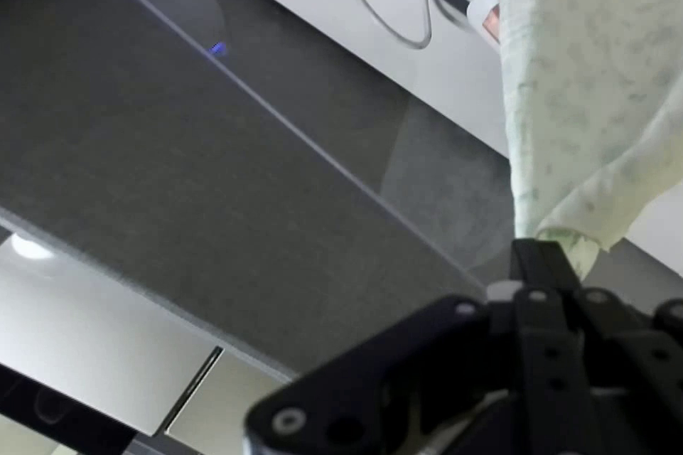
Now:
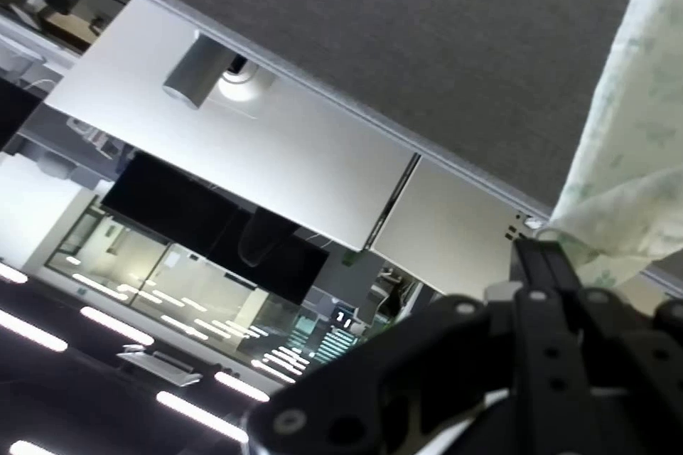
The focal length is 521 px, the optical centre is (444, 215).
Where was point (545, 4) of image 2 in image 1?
[359, 198]
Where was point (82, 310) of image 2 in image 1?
out of view
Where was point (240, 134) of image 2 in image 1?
[26, 297]
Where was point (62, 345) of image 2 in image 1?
out of view
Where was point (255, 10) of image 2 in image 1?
[40, 190]
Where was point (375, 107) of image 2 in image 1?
[166, 297]
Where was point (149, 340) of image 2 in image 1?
out of view
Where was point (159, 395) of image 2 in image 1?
out of view
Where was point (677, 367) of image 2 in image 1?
on the gripper
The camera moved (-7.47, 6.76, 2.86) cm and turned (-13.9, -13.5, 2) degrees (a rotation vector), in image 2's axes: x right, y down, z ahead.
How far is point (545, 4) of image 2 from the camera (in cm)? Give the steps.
In image 1: (359, 198)
Lens distortion: small
Without the rotation = (359, 198) rotated by (13.9, 13.5, -2) degrees = (479, 69)
Disparity in x = 479 - 545 = -66 px
Pixels from centre = 479 - 444 = 35 px
Depth = (focal length * move right - pixels from centre * move ahead) / disparity = (521 * (-7.47) - 35 * 2.86) / (-66) = (-3891.87 - 100.1) / (-66) = -3991.97 / (-66) = 60.5 cm
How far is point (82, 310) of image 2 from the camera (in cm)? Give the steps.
In image 1: out of view, so can't triangulate
Depth: about 529.9 cm
